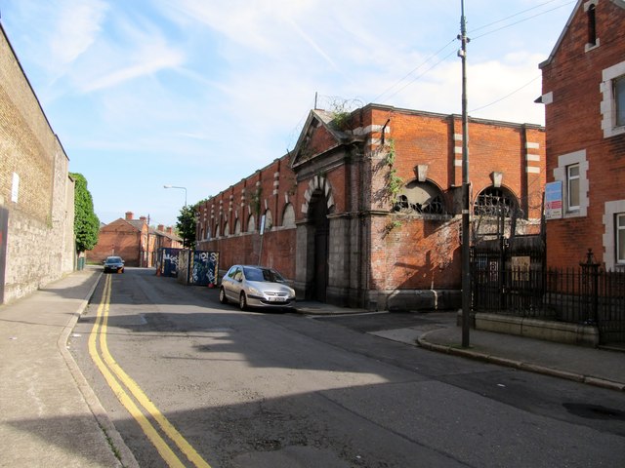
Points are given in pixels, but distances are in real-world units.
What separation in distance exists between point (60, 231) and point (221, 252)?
14.3m

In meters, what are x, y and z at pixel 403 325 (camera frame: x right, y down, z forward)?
(2.75, 2.75, 14.65)

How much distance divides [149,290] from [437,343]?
1949cm

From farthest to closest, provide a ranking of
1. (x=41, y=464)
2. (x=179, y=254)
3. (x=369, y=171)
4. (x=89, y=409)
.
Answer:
(x=179, y=254)
(x=369, y=171)
(x=89, y=409)
(x=41, y=464)

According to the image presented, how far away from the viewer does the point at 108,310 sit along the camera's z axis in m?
16.3

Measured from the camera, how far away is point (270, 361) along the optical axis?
28.2ft

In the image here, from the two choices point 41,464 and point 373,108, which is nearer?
point 41,464

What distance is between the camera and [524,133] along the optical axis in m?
21.0

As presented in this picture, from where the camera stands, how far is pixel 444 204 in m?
19.7

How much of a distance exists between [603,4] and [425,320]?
32.5 ft

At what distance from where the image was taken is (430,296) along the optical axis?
18938 mm

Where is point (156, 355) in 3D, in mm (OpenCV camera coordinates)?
(-2831, 2210, 8836)

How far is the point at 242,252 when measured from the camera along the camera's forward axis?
3616 cm

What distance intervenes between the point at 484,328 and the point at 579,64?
23.6 feet

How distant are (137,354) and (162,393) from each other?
2.85 meters

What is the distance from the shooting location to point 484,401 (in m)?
6.66

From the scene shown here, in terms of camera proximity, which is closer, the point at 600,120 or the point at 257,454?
the point at 257,454

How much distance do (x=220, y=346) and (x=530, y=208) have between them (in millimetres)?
16010

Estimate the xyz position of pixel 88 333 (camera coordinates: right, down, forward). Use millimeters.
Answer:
(-5154, 2302, 11180)

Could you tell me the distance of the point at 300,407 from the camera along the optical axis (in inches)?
235

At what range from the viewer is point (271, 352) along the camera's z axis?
371 inches

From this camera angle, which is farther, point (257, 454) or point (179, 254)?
point (179, 254)

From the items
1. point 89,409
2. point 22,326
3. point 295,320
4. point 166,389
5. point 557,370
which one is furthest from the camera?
point 295,320
